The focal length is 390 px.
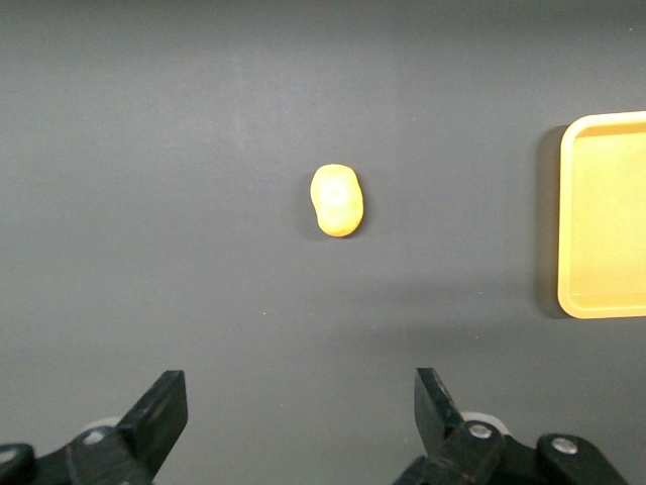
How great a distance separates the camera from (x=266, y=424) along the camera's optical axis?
59.1 centimetres

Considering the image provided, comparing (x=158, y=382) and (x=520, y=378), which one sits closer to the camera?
(x=158, y=382)

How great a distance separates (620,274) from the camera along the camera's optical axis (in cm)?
53.0

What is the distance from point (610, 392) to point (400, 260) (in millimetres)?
361

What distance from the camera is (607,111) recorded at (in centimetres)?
50.5

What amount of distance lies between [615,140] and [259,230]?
0.486 metres

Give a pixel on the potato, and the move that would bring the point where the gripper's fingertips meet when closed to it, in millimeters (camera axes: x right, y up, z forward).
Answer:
[337, 200], offset (24, 119, 318)

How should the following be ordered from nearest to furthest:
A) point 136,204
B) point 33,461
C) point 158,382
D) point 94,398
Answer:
1. point 33,461
2. point 158,382
3. point 136,204
4. point 94,398

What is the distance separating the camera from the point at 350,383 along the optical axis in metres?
0.576

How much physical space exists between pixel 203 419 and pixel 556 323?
1.767 ft

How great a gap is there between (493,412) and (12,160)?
30.79 inches

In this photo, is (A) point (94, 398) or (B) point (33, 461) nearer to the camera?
(B) point (33, 461)

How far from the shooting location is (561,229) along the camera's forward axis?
0.507 m

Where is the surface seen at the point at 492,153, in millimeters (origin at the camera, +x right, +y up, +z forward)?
(221, 125, 519)

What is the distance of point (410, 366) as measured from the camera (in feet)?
1.862

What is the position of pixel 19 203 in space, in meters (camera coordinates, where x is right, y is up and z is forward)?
(-0.442, 0.062, 0.559)

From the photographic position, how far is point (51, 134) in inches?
21.35

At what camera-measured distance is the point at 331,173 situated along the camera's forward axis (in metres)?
0.490
